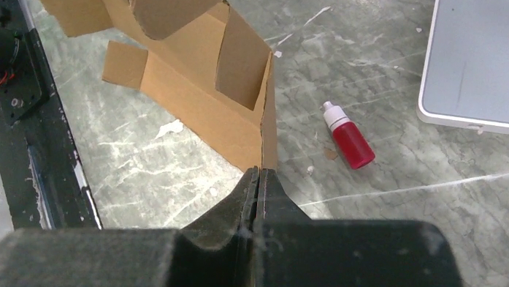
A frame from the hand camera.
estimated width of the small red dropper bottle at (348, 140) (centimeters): 2
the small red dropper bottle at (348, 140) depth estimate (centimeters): 24
